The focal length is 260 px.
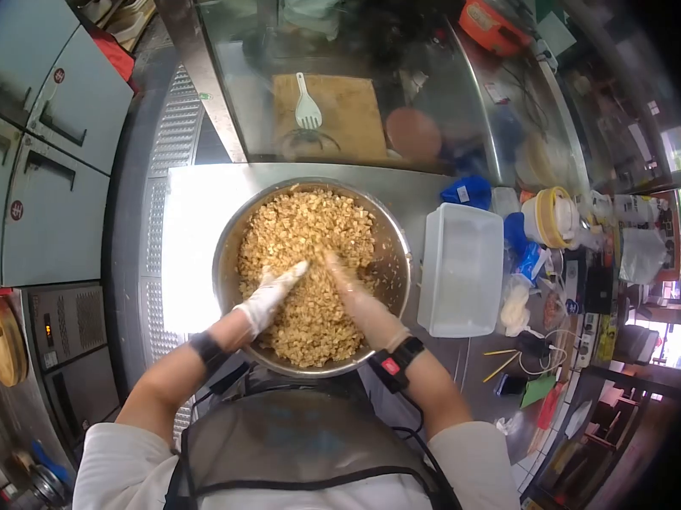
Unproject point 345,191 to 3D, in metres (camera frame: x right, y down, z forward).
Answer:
(0.011, -0.120, 0.490)

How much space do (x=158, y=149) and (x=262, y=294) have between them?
4.641ft

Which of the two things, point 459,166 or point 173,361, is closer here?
point 173,361

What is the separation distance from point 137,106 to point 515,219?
210.1 cm

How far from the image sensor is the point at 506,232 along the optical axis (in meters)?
0.671

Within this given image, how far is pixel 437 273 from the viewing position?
1.779 feet

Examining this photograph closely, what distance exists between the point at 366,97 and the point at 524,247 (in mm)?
761

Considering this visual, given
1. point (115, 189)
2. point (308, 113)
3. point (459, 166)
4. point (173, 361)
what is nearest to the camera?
point (173, 361)

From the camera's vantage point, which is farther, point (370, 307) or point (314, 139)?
point (314, 139)

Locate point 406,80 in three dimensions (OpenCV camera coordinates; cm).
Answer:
(43.0, -104.2, 129.2)

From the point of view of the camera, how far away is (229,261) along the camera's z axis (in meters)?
0.452

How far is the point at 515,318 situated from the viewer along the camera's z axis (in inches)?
24.93

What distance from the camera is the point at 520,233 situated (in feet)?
2.203

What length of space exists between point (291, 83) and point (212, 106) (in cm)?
64.8

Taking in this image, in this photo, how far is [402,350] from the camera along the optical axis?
388 millimetres

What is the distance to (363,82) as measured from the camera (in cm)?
85.5

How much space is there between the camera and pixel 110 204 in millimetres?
1042

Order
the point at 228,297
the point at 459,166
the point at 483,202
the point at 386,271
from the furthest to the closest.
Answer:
the point at 459,166
the point at 483,202
the point at 386,271
the point at 228,297

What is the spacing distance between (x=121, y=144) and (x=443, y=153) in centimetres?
176.9

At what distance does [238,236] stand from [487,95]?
2.999ft

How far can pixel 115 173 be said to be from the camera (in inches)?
41.35

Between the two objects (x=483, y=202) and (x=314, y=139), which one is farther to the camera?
(x=314, y=139)

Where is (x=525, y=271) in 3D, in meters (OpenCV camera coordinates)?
(0.555, 0.051, 0.633)
